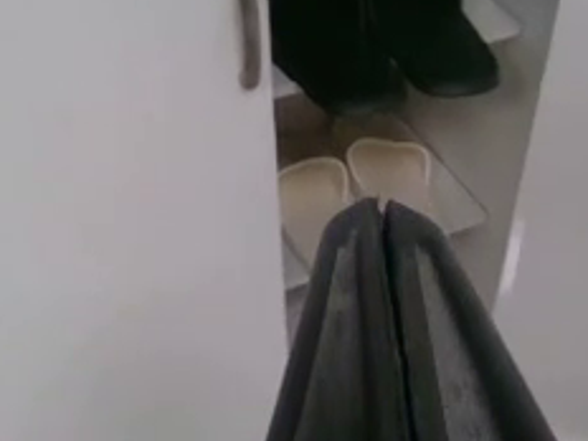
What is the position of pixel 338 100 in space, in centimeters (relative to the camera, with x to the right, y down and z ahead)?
(3.2, -8.4, 59.9)

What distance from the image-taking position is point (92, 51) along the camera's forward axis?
1.512ft

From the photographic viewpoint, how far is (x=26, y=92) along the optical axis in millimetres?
460

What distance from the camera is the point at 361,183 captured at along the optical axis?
0.843m

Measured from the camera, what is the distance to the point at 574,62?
63.4 cm

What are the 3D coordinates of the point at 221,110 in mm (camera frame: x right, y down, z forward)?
(-44, -67, 525)

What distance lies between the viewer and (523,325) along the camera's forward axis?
2.740ft

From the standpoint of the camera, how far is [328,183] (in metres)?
0.850

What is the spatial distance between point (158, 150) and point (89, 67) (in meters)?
0.077

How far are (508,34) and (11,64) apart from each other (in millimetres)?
400

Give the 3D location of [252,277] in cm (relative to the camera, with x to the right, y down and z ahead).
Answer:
(-3.2, 4.4, 64.4)

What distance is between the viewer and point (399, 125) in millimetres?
908

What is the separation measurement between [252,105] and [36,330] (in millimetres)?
217

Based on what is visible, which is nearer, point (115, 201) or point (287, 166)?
point (115, 201)

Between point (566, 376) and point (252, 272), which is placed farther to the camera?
point (566, 376)

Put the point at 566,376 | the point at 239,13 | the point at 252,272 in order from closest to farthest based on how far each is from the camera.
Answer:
the point at 239,13 < the point at 252,272 < the point at 566,376

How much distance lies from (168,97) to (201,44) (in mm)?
38

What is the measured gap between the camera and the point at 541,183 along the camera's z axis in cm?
71.6

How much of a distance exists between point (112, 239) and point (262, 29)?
16.9cm

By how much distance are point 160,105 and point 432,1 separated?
0.276 meters

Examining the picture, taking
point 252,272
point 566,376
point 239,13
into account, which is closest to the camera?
point 239,13

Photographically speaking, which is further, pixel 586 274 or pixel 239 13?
pixel 586 274

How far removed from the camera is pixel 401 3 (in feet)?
2.212
